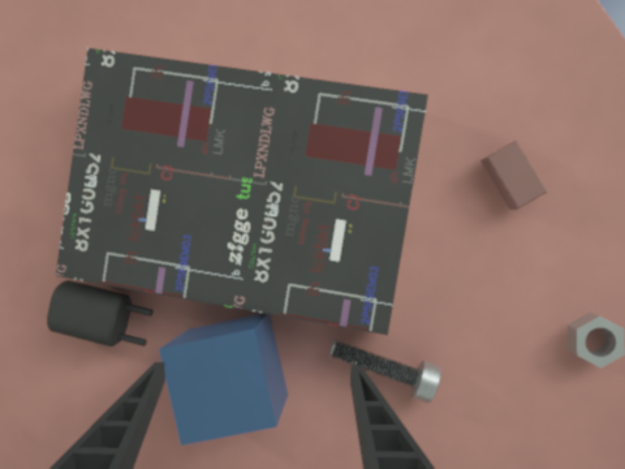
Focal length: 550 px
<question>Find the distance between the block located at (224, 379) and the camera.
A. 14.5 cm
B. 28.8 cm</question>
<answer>B.</answer>
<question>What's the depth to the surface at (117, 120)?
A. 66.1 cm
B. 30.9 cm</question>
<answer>B.</answer>
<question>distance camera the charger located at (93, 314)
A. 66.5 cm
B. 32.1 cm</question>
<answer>B.</answer>
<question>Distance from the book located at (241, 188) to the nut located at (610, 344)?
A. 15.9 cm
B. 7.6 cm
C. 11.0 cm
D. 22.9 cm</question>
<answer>D.</answer>
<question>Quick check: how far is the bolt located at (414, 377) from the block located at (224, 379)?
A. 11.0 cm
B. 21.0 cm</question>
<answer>A.</answer>
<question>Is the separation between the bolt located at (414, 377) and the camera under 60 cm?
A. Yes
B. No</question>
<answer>A.</answer>
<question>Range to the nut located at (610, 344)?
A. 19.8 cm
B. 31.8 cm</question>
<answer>B.</answer>
